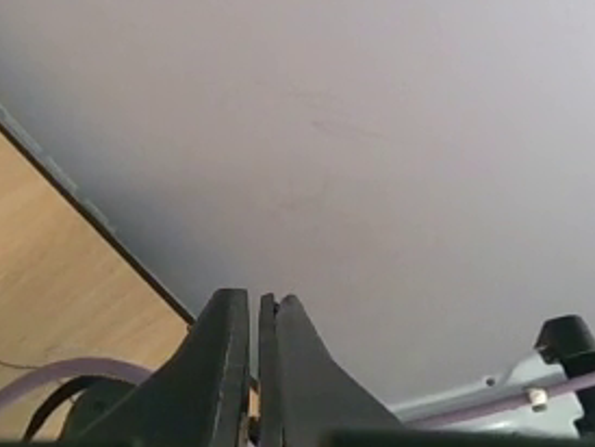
**How far away from the viewer does the surface at <192, 309> sit? Measure in mm. Just the number.**
1036

**Estimate the distance between the camera and the surface at <3, 209>. Measure in mm. Just the number.**
866

**From the camera's point of view, is the surface at <424, 369> more than 600 mm away? True or false?**
True

**Please report the distance between the lens and the surface at <450, 20>. Measure in mm. Just the number.**
812

**dist the surface at <3, 209> to the surface at <339, 248>? Measure in mm. Just the number.**
362

**At what distance from the camera does the surface at <259, 79> appear? Measure in mm. Just the number.**
894

**Guess how far the surface at <339, 248> is from the lens. Measure in mm. Just the number.**
945

